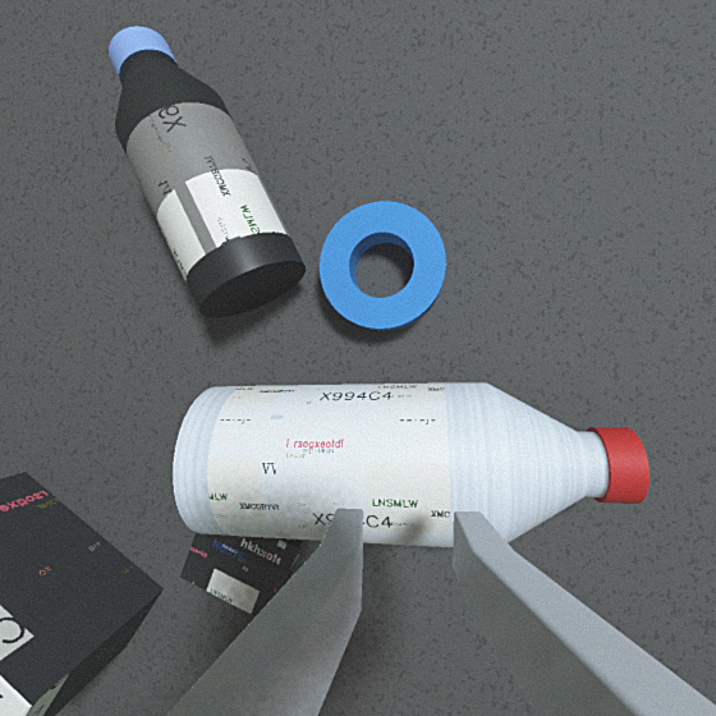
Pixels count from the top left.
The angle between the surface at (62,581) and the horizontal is 90 deg.
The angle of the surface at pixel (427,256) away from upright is 90 deg.
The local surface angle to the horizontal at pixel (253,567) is 0 deg.
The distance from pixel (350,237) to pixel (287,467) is 4.4 inches.
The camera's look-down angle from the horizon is 80 deg.
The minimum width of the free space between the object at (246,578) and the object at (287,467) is 0.4 inches.
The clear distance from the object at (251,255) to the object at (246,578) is 4.0 inches.
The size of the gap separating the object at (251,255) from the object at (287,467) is 1.4 inches.
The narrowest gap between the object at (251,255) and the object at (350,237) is 0.3 inches.
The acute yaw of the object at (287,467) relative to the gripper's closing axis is 2 deg.
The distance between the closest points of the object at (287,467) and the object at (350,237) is 1.1 inches.
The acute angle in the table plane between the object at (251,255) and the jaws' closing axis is 63 deg.
